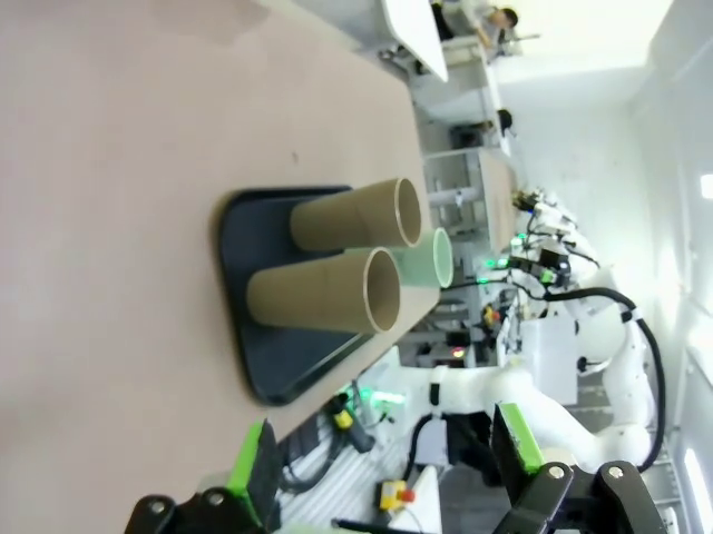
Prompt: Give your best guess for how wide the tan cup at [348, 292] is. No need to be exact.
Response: 7 cm

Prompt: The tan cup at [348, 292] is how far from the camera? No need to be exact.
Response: 37 cm

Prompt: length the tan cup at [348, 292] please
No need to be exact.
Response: 17 cm

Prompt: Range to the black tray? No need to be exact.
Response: 50 cm

